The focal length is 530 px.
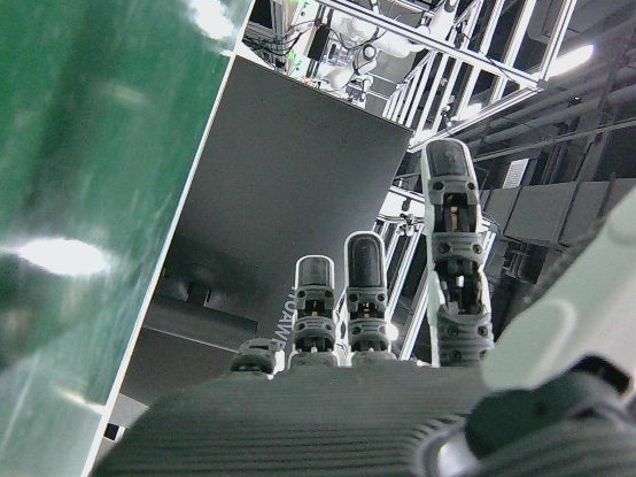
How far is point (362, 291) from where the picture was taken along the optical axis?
0.25 metres

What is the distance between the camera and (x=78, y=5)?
90mm

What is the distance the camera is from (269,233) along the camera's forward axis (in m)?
0.59

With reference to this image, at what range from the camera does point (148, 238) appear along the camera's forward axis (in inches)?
7.58

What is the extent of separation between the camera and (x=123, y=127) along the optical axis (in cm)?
12.4

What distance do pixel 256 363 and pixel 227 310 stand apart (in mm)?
446

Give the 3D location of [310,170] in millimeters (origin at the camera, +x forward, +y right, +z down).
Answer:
(549, -8, -70)

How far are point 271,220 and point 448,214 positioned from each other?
0.39 meters

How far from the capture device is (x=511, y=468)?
0.262 feet

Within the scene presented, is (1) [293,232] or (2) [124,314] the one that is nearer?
(2) [124,314]

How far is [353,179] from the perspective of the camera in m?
0.54

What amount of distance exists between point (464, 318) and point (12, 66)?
161 millimetres

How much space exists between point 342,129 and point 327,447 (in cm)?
45.6

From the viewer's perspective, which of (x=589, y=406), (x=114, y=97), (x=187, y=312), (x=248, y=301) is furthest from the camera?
(x=248, y=301)

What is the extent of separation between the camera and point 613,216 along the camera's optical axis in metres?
0.10

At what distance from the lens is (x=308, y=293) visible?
0.815ft

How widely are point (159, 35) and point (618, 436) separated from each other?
0.12 metres

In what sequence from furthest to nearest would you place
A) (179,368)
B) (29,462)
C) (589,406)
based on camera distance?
(179,368), (29,462), (589,406)

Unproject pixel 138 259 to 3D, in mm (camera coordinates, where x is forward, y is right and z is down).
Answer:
(187, -62, 7)

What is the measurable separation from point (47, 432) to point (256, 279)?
0.47 metres

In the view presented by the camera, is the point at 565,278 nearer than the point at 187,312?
Yes

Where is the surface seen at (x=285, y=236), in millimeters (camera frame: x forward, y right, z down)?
(587, -36, -3)

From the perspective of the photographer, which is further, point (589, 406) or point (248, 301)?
point (248, 301)
